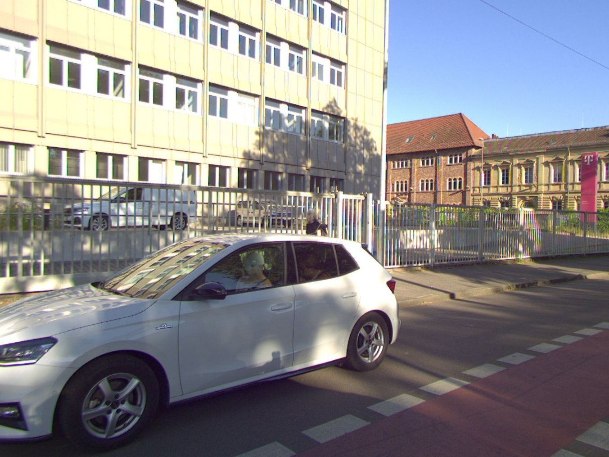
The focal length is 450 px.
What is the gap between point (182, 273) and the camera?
3851mm

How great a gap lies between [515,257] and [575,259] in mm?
3269

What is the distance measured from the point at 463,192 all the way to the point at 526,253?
155 ft

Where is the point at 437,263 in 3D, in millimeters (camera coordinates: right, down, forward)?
(4015, 1028, 13348)

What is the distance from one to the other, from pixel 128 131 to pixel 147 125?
4.21 ft

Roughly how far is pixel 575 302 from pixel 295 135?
28.7m

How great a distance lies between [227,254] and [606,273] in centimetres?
1448

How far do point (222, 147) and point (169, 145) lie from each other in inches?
150

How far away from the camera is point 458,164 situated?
203 ft

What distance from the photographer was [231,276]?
4.73m

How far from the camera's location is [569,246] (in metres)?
18.8

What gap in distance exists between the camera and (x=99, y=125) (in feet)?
83.1

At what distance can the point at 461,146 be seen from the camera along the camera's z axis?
61329 mm

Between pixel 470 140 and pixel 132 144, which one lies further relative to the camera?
pixel 470 140

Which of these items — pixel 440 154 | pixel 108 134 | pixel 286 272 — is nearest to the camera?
pixel 286 272

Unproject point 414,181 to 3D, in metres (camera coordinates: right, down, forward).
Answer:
(16.66, -6.78, 66.74)

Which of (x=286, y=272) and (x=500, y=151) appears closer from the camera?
(x=286, y=272)

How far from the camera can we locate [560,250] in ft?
60.4

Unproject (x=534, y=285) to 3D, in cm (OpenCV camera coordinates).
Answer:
(585, 140, 1115)

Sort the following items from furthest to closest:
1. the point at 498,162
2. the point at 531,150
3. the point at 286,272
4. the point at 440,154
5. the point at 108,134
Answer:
the point at 440,154 → the point at 498,162 → the point at 531,150 → the point at 108,134 → the point at 286,272

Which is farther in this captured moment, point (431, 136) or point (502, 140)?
point (431, 136)

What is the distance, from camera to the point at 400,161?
68.8 m

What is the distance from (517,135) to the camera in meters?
59.8
